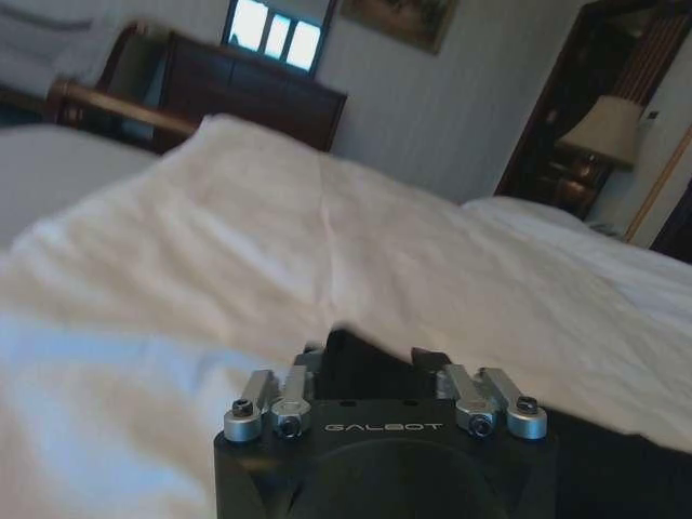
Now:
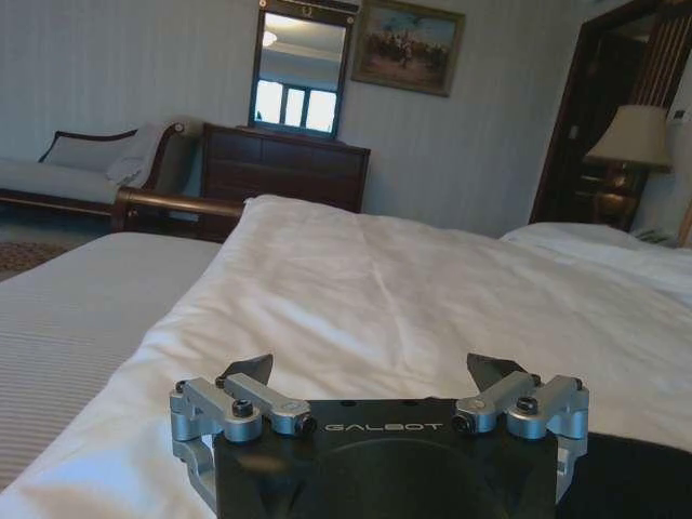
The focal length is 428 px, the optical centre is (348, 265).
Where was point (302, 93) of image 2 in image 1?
[287, 22]
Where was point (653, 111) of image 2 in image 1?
[630, 107]
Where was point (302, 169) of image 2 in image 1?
[272, 102]
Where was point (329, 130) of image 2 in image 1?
[307, 67]
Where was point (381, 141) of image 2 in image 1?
[360, 87]
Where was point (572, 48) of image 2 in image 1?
[568, 28]
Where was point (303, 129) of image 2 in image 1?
[282, 62]
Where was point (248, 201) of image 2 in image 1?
[205, 118]
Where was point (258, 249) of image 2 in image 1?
[200, 164]
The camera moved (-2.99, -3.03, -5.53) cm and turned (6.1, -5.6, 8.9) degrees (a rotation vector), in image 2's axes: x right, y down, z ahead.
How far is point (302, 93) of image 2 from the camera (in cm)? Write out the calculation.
In image 1: (287, 22)
Lens distortion: small
With the camera's turn undone = (287, 22) rotated by (-6.1, 5.6, -8.9) degrees = (300, 90)
Parallax in y = 90 − 93 = -3 px, too small to triangulate
Depth ≈ 326.9 cm
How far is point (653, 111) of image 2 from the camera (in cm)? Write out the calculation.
In image 1: (630, 107)
Lens distortion: small
With the camera's turn undone = (630, 107) rotated by (-6.1, 5.6, -8.9) degrees = (655, 102)
Parallax in y = 102 − 111 = -9 px, too small to triangulate
Depth ≈ 220.5 cm
